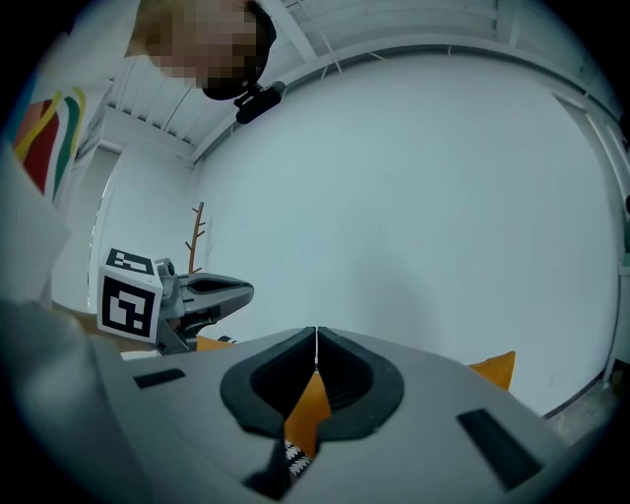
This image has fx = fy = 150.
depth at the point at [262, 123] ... 1006 millimeters
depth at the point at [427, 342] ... 410 millimeters
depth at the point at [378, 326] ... 499 millimeters
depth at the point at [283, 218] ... 761 millimeters
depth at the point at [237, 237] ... 918 millimeters
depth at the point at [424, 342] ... 416 millimeters
